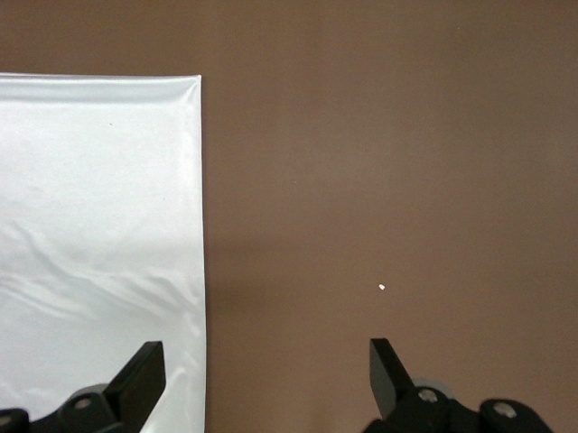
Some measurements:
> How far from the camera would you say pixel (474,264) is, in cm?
Roughly 60.6 cm
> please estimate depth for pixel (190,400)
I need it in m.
Roughly 0.598 m
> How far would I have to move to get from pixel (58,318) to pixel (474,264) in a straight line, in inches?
Roughly 28.3 in
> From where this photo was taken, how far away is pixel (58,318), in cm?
Roughly 58.3 cm
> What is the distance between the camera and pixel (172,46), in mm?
Roughly 568 mm
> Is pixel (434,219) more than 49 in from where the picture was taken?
No
